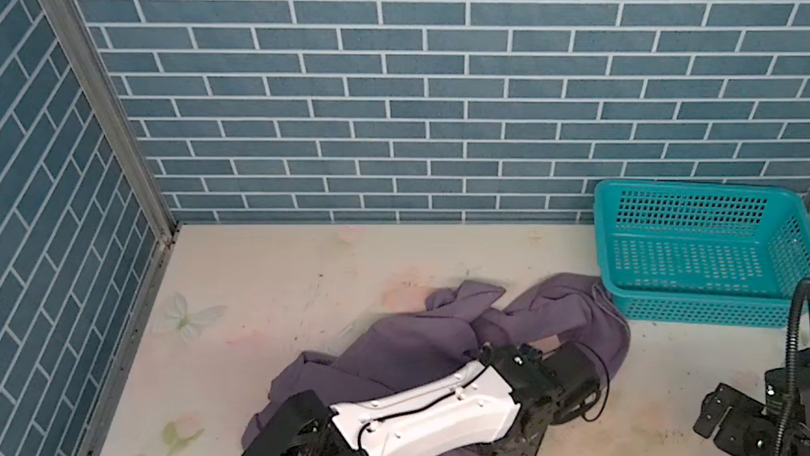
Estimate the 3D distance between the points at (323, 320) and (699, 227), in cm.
67.5
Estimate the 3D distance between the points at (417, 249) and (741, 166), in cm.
58.6
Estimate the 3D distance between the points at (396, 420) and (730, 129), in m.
0.841
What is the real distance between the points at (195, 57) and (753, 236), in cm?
97.6
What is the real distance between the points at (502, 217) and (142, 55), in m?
0.645
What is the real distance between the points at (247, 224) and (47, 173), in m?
0.380
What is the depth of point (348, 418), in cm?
52.5
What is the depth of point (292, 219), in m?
1.261
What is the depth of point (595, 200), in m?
1.141
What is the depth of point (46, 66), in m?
0.927
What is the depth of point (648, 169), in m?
1.180
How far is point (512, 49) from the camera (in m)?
0.996
